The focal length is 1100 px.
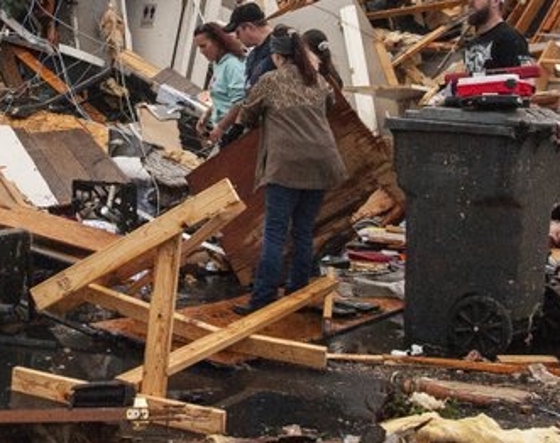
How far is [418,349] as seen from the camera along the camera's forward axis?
6.30 m

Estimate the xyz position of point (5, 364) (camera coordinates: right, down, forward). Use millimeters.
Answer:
(-1400, 733, 5608)

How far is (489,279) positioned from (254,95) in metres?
1.72

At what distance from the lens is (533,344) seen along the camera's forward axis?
6735mm

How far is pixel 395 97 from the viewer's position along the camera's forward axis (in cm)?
870

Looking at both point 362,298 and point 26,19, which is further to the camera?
point 26,19

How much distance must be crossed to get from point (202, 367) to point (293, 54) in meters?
1.94

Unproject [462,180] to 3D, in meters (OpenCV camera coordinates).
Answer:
(0.99, -0.23, 6.09)

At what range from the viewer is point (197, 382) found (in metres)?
5.59

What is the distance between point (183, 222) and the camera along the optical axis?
4.94m

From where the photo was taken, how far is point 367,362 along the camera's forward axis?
20.0ft

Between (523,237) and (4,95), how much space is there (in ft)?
21.9

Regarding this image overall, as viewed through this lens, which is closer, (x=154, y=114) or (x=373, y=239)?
(x=373, y=239)

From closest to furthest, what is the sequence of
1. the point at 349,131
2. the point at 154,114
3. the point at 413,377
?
the point at 413,377
the point at 349,131
the point at 154,114

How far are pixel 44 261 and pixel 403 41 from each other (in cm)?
766

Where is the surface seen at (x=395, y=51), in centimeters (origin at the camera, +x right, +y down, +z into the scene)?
(141, -208, 1359)

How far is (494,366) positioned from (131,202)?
333 centimetres

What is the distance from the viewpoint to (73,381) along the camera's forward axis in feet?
15.3

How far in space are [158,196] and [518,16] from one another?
21.5 feet

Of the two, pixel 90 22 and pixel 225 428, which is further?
pixel 90 22

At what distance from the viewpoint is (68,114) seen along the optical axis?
37.0 feet

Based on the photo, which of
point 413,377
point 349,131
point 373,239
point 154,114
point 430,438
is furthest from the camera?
point 154,114

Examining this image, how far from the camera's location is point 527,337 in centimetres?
657
